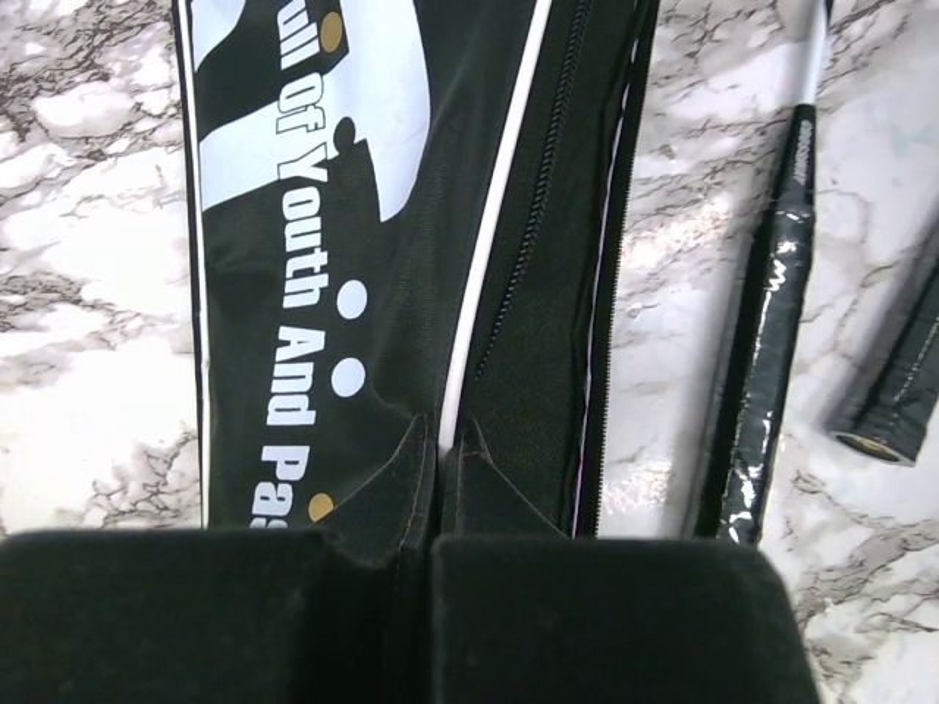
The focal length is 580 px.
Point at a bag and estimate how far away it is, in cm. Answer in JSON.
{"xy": [408, 167], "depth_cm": 16.0}
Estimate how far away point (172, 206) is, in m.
0.236
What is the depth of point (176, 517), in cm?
23.4
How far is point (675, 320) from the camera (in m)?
0.239
